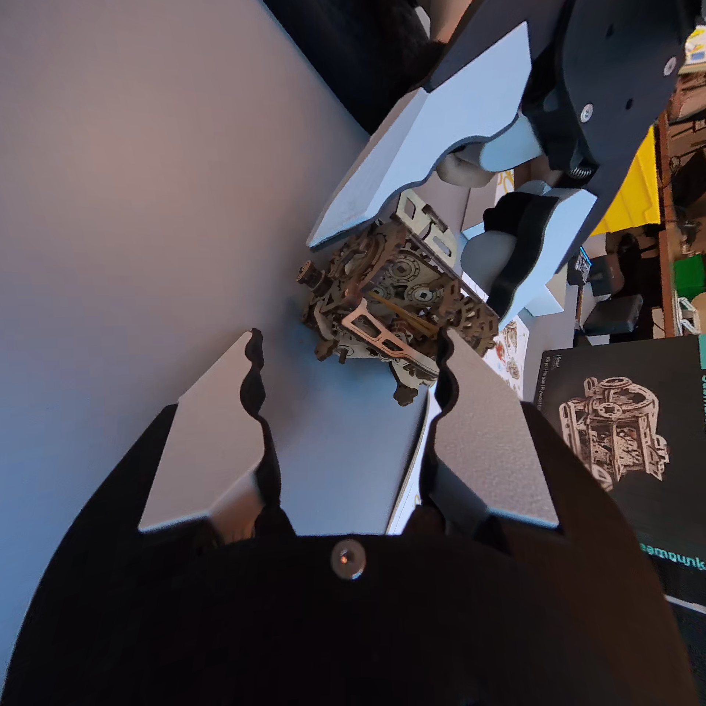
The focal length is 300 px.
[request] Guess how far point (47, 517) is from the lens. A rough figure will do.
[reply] Roughly 0.10 metres
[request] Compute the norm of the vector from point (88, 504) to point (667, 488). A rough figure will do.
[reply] Roughly 0.35 metres
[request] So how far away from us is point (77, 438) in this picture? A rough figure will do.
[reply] Roughly 0.11 metres
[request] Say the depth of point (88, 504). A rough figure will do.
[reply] Roughly 0.06 metres
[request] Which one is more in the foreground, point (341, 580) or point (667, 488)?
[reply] Point (341, 580)
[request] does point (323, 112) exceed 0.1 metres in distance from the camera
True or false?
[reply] True
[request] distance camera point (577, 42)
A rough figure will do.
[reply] Roughly 0.10 metres
